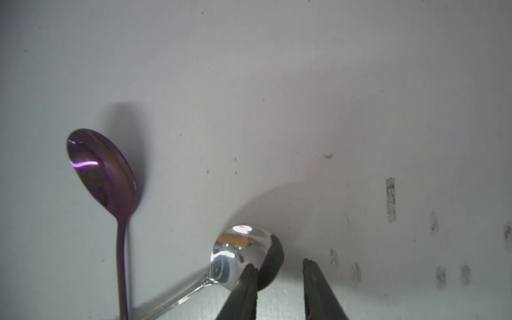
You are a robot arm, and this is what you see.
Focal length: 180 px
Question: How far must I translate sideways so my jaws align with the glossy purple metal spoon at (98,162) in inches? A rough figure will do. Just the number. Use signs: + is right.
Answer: -4

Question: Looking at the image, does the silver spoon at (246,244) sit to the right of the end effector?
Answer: No.

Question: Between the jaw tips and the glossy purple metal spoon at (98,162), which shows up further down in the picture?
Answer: The jaw tips.

